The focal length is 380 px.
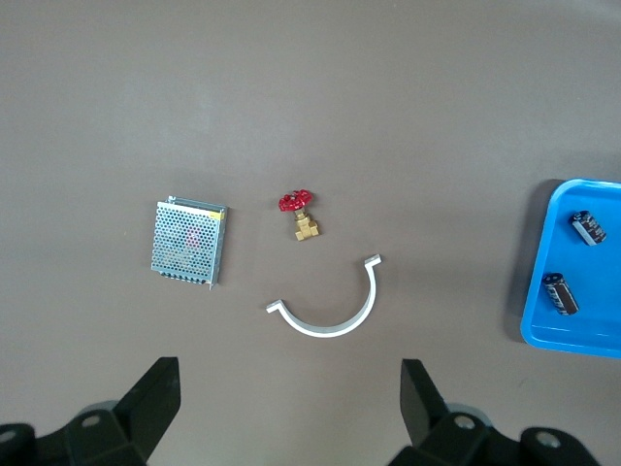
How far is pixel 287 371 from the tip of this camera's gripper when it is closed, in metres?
0.512

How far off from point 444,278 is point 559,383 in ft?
0.886

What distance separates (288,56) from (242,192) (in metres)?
0.215

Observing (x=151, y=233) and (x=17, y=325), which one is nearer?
(x=151, y=233)

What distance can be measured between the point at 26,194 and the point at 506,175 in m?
0.770

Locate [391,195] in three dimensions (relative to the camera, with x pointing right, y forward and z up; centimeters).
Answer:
(12.1, 58.3, 6.4)

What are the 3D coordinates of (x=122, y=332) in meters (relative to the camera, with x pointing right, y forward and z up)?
(-0.333, 0.651, -0.166)

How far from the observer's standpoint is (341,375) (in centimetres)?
64.2

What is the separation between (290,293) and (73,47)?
50.9 cm

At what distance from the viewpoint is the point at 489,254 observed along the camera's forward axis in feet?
1.939

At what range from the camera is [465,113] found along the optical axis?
556 millimetres

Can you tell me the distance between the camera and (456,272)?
599 mm

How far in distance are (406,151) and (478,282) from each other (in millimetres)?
238

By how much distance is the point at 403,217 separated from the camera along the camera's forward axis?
0.588 meters

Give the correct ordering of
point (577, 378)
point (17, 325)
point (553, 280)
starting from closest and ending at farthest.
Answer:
point (553, 280) → point (577, 378) → point (17, 325)

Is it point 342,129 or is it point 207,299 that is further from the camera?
point 207,299

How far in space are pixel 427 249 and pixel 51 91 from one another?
64.1cm

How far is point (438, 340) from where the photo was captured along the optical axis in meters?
0.621

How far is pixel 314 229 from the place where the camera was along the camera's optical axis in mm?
577

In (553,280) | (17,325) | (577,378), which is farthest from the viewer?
(17,325)

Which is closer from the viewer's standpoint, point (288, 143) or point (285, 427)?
point (288, 143)

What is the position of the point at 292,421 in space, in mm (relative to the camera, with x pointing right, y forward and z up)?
(-37, 663, -327)

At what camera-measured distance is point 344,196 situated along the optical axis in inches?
23.14

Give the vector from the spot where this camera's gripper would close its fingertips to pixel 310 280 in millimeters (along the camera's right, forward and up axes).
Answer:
(6, 451, -8)

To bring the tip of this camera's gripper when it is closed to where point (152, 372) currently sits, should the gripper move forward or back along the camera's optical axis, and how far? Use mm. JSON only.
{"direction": "back", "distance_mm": 29}

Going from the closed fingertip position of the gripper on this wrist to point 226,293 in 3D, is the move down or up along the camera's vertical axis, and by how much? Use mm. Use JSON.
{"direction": "down", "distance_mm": 32}

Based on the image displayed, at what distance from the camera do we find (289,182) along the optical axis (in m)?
0.589
